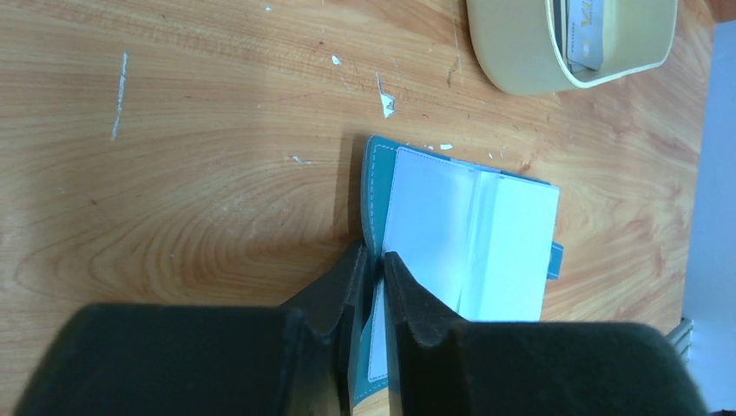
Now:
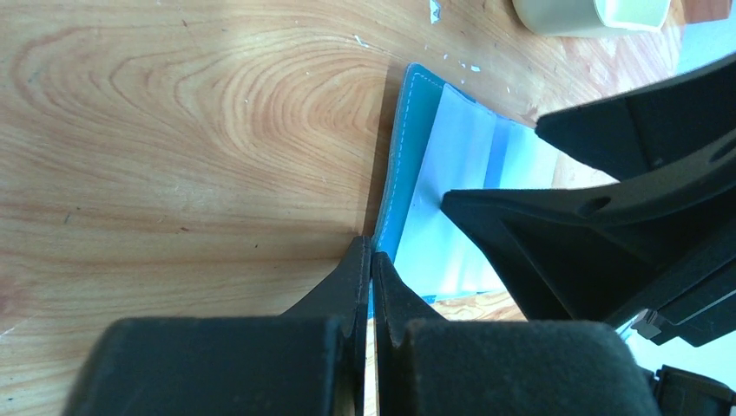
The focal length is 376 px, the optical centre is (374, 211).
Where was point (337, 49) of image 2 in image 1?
[273, 176]
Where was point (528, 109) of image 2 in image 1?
[518, 168]
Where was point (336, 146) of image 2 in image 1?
[283, 269]
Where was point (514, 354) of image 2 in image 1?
on the gripper
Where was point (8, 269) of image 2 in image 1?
out of view
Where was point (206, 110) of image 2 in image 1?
[127, 276]
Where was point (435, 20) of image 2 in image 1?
[389, 113]
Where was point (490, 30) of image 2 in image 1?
[460, 103]
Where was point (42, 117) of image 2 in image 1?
out of view
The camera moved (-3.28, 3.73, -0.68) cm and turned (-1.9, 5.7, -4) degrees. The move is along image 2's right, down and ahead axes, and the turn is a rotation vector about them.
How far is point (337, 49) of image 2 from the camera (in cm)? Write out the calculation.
Match in image 1: (273, 176)
Lens distortion: small
With the camera's turn undone = (273, 176) rotated by (1.9, -5.7, 4) degrees = (234, 153)
Disparity in y = 153 - 49 = 104 px
Pixels from centre = 153 - 211 = -58 px
Depth = (focal length * move down - pixels from centre * move ahead) / disparity = (376 * 3.73 - (-58) * (-0.68)) / 104 = (1402.48 - 39.44) / 104 = 1363.04 / 104 = 13.1 cm
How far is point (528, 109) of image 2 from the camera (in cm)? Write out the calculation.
Match in image 1: (518, 168)
Lens distortion: small
With the camera's turn undone = (518, 168) rotated by (1.9, -5.7, 4) degrees = (480, 166)
Disparity in y = 166 - 109 = 57 px
Pixels from centre = 166 - 211 = -45 px
Depth = (focal length * move down - pixels from centre * move ahead) / disparity = (376 * 3.73 - (-45) * (-0.68)) / 57 = (1402.48 - 30.6) / 57 = 1371.88 / 57 = 24.1 cm
